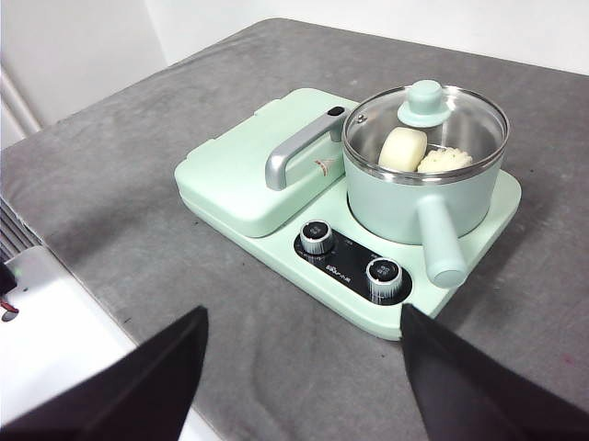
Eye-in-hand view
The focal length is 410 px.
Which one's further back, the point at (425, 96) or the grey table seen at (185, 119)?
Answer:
The grey table seen at (185, 119)
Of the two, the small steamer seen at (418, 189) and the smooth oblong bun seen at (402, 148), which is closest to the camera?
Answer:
The small steamer
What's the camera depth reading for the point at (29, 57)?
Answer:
Roughly 132.2 centimeters
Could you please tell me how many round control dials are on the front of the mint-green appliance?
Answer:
There are two control dials.
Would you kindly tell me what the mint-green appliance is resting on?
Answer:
A dark grey surface
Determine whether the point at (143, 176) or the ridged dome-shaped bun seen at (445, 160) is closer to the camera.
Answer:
The ridged dome-shaped bun seen at (445, 160)
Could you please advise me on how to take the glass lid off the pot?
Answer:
Please grip the rounded grip at the lid's centre and lift it straight up, taking care in case it is hot.
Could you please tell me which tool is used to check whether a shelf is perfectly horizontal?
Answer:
A spirit level
